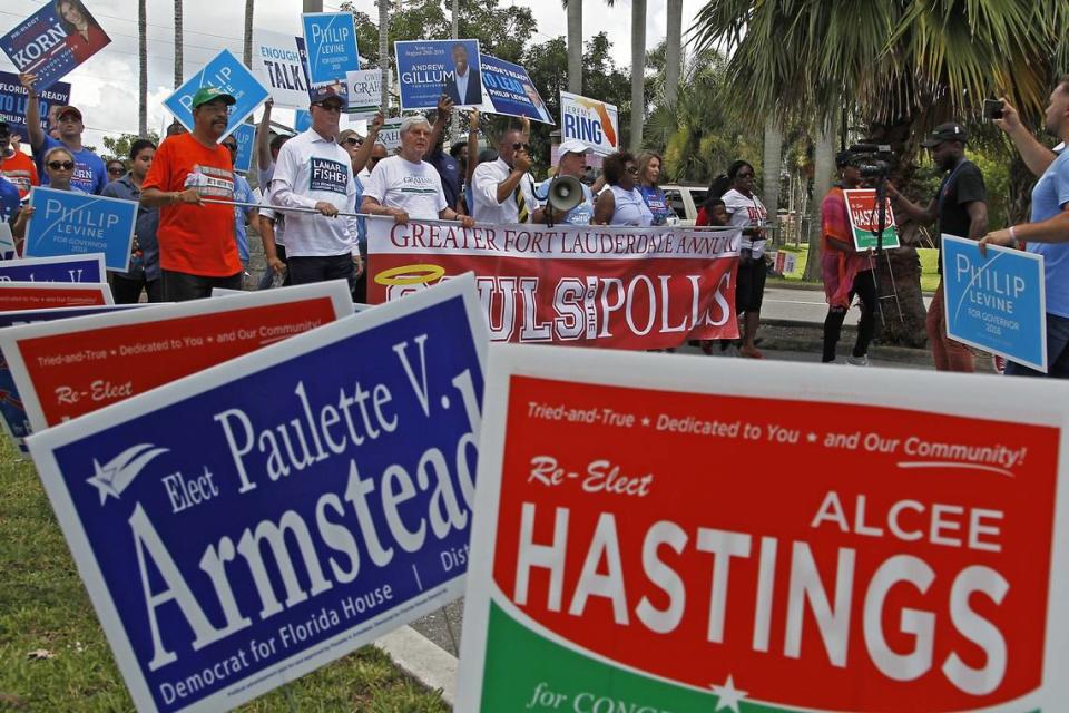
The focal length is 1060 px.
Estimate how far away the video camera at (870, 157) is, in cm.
913.3
